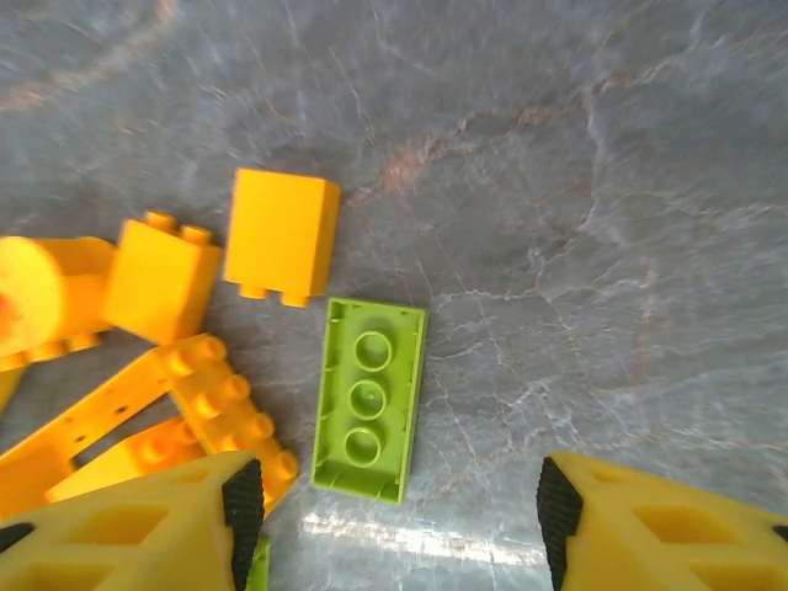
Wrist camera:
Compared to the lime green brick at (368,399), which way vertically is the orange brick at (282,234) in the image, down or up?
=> Up.
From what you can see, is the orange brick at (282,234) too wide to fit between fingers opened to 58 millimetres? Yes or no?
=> No.
